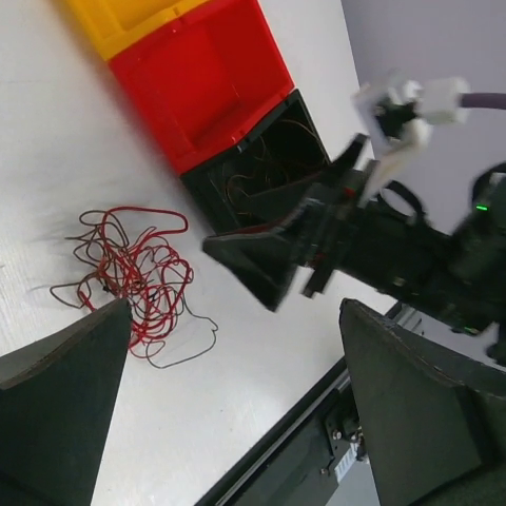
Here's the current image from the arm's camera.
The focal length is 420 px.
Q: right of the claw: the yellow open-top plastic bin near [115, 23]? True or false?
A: False
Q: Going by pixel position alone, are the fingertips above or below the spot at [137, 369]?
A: The fingertips appear above the spot at [137, 369] in the camera image.
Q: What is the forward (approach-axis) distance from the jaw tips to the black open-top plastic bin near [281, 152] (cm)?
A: Something like 37.4 cm.
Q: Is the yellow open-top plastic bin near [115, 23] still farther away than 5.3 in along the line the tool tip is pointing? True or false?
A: True
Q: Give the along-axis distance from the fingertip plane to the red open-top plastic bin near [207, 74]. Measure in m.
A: 0.395 m or so.
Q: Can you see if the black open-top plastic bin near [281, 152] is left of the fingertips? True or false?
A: False
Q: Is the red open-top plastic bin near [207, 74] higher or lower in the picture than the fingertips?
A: The red open-top plastic bin near [207, 74] is higher in the picture.
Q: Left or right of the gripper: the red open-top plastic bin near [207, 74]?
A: left
